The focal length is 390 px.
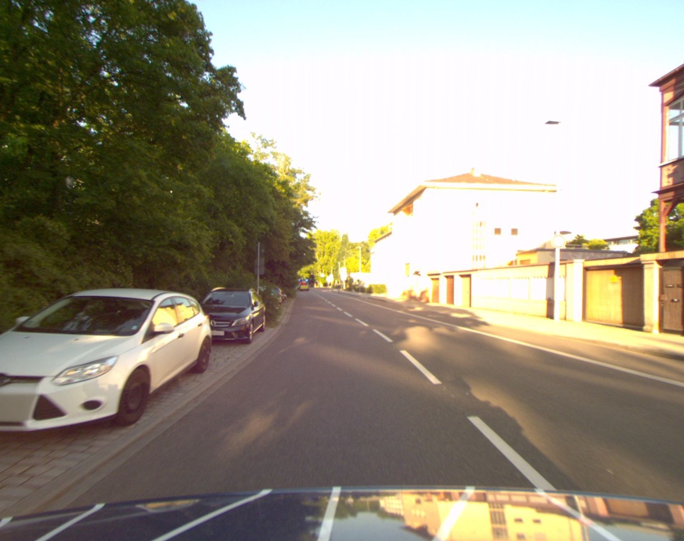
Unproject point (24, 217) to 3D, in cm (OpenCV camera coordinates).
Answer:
(-739, -122, 914)

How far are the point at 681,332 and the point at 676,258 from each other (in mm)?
2230

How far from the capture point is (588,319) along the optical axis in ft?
53.1

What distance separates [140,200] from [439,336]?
9.08m

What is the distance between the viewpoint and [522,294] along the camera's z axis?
66.7 ft

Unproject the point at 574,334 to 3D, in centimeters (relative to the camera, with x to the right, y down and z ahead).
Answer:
(793, 220, 1352)

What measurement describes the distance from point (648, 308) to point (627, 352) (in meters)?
4.35

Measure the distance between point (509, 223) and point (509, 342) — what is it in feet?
91.0

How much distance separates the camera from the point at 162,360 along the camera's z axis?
5134 millimetres

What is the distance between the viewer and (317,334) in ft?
44.7

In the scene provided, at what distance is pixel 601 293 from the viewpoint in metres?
15.5

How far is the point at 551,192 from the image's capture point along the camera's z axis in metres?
36.9

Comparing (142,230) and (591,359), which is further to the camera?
(142,230)

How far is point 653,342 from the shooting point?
11500mm

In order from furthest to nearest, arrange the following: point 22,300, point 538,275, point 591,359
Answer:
point 538,275
point 591,359
point 22,300

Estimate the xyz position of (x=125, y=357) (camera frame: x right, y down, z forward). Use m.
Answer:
(-2.47, 0.99, 4.40)

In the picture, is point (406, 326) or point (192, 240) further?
point (406, 326)

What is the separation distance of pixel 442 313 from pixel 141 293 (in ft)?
58.1

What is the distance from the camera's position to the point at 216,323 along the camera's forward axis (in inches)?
381

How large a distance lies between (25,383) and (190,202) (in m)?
7.52

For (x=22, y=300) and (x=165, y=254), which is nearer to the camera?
(x=22, y=300)

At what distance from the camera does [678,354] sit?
9.29 m

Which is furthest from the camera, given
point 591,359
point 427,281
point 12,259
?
point 427,281
